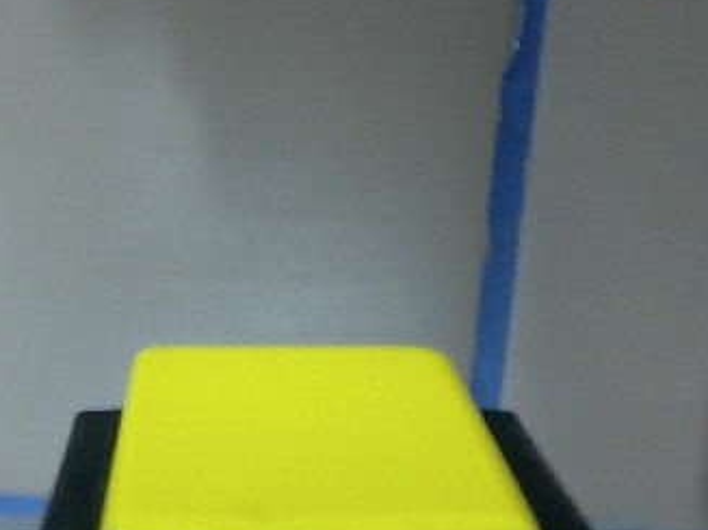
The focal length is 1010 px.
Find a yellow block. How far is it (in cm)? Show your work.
Location: (312, 502)
Opposite edges: (105, 504), (525, 504)
Span in the image = 525 − 105 = 420 px
True span ≈ 4.8 cm
Depth = focal length × true span ÷ span in the image = 1010 × 4.8 ÷ 420 = 11.5 cm
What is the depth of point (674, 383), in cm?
30.6
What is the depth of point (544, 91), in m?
0.281
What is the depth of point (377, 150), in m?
0.290
